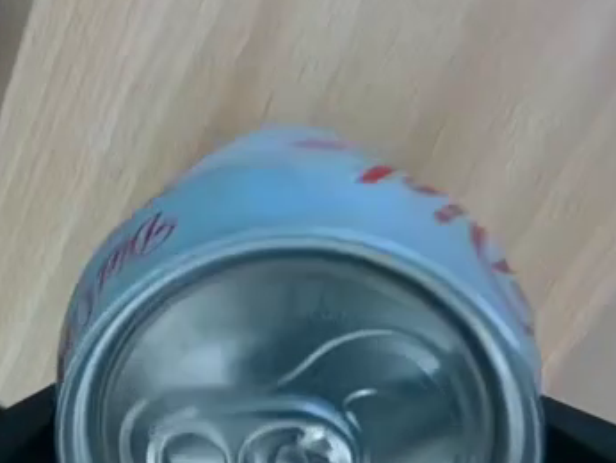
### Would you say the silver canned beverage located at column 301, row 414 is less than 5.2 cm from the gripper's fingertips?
Yes.

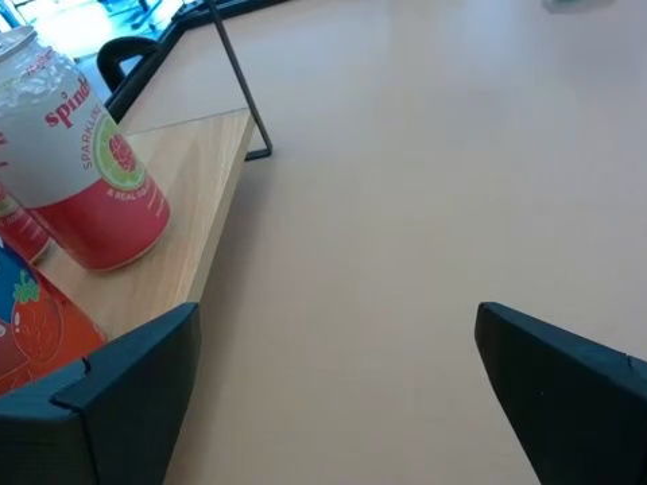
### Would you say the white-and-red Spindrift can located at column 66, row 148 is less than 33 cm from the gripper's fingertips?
Yes.

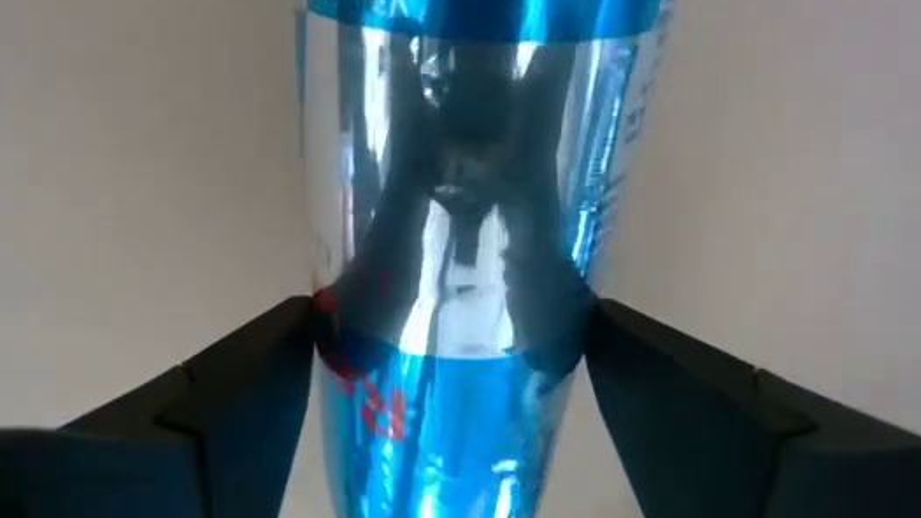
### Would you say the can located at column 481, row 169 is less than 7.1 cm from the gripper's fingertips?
Yes.

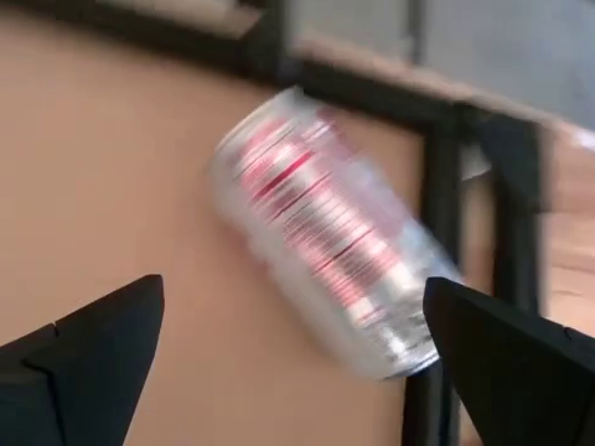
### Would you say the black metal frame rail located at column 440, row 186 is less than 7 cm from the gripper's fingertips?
No.

